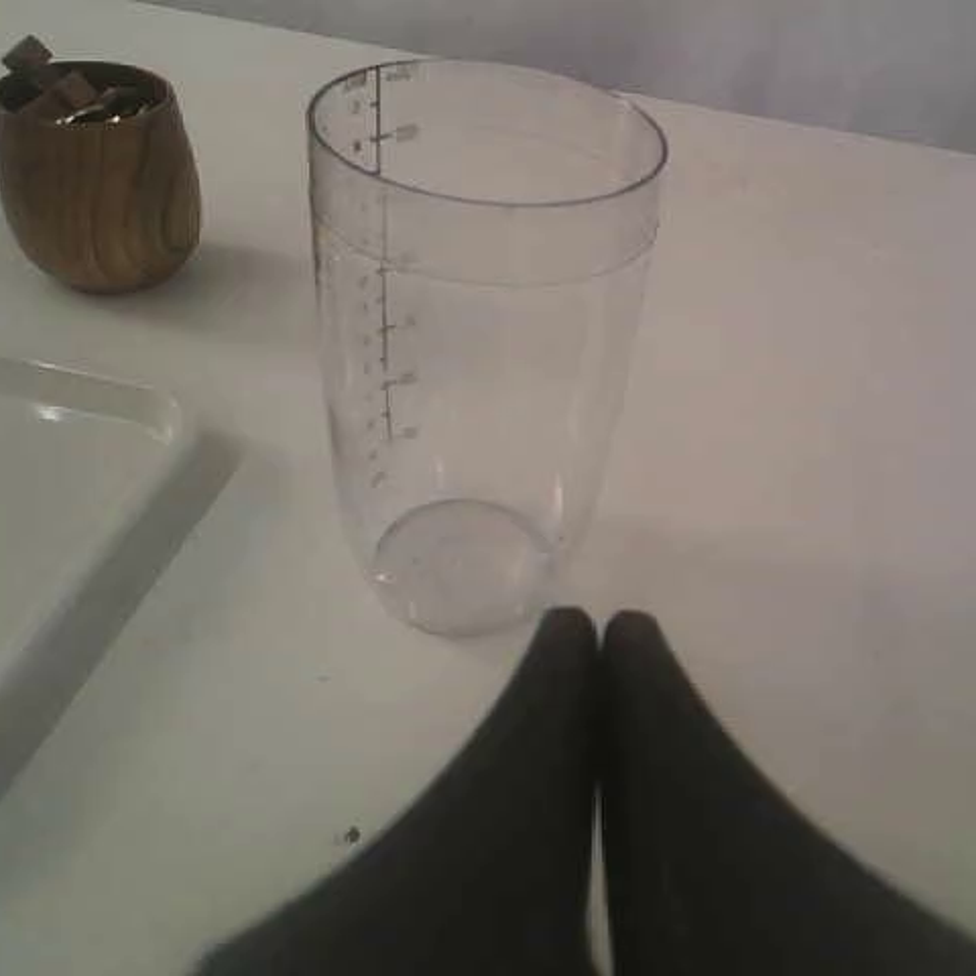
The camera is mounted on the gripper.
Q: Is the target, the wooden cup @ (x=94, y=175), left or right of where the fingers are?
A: Left.
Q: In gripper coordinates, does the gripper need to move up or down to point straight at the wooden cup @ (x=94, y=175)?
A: Up.
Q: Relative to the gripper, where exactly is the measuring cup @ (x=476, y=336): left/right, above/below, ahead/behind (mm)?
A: 26 millimetres left, 16 millimetres up and 126 millimetres forward.
